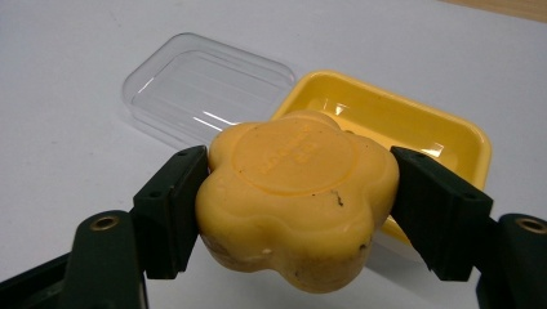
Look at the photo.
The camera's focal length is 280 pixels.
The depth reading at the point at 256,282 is 17cm.
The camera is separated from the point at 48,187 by 20cm.
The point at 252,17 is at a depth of 30cm.
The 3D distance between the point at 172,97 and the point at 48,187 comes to 11cm.
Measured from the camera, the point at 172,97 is 24cm away.
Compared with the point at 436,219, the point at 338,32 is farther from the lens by 21cm.
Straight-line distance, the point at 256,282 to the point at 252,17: 26cm.
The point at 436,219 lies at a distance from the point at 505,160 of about 18cm.
